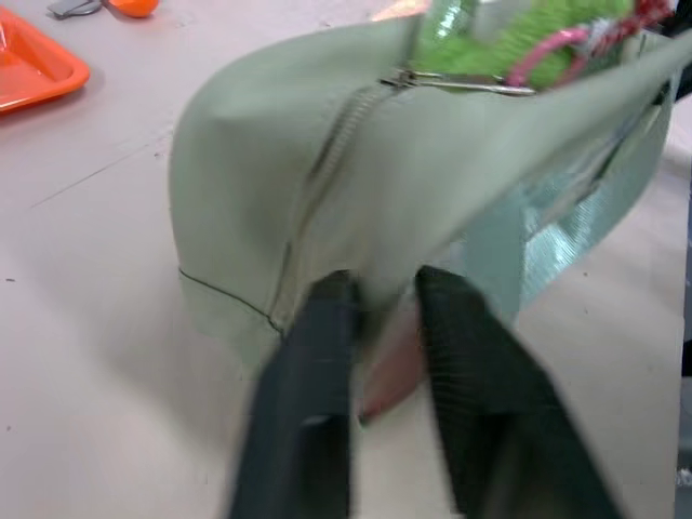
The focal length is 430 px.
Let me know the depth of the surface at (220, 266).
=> 14.5 cm
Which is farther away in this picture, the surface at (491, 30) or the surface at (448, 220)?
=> the surface at (491, 30)
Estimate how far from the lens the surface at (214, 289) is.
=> 15.3 cm
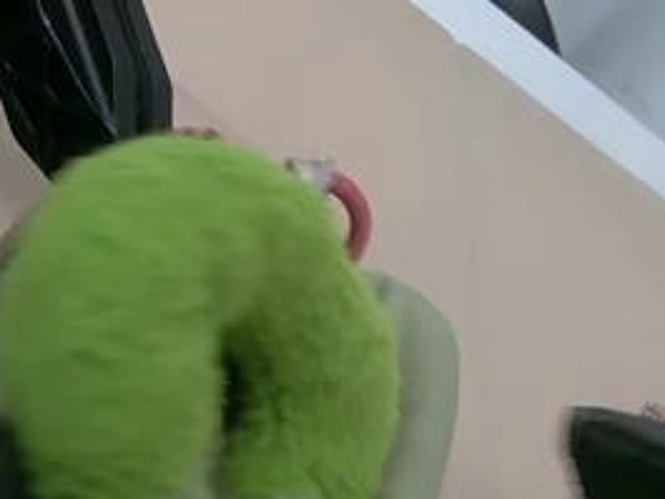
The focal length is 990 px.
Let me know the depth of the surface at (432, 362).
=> 16.0 cm
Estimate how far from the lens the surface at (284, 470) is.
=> 10.3 cm
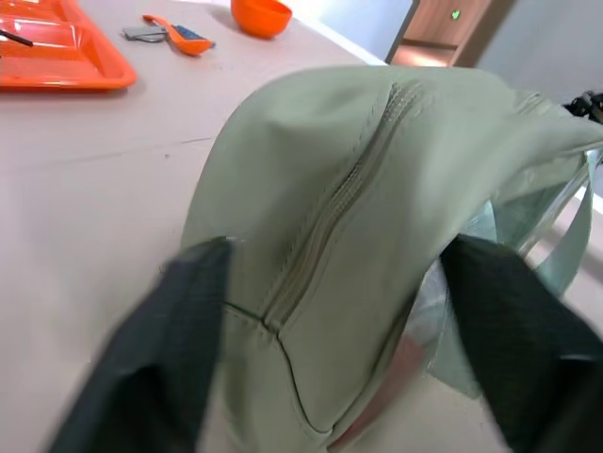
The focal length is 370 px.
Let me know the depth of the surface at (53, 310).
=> 18.7 cm
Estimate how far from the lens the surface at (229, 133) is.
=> 11.8 cm
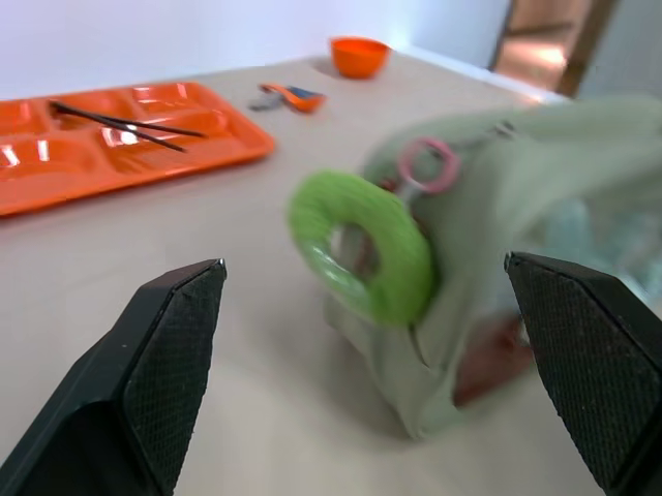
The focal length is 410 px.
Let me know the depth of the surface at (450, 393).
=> 20.6 cm
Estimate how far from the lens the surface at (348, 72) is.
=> 71.5 cm
